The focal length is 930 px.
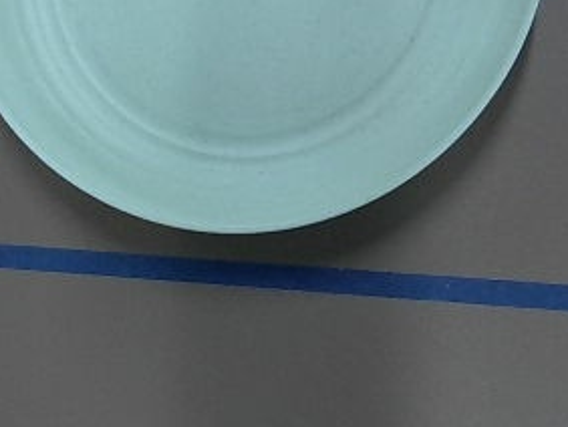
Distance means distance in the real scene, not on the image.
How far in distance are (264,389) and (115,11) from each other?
0.165 meters

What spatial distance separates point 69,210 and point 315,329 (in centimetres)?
11.4

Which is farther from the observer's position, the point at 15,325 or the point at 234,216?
the point at 15,325

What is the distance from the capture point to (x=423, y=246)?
36.7cm

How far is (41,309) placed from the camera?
15.30 inches

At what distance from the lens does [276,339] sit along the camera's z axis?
1.227ft

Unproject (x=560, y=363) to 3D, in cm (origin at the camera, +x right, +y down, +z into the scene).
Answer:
(10.7, 5.8, 35.8)

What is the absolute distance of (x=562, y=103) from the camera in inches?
14.19

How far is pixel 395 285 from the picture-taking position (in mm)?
368

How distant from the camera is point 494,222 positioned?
36.3 cm

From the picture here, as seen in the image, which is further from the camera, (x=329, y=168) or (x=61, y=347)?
(x=61, y=347)

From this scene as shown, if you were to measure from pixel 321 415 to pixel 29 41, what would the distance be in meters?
0.191

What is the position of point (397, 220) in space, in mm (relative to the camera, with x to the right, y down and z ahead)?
(45, 3, 368)

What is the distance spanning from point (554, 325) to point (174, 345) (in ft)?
0.498

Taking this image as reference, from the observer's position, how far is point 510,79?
363 mm

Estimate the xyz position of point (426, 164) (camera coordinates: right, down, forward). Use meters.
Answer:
(0.051, -0.018, 0.336)

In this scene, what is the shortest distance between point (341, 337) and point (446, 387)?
45 mm

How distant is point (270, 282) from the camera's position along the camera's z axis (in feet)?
1.230

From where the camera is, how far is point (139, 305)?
38.3cm

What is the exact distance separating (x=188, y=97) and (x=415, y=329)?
13.0 centimetres

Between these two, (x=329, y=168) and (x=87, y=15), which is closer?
(x=329, y=168)
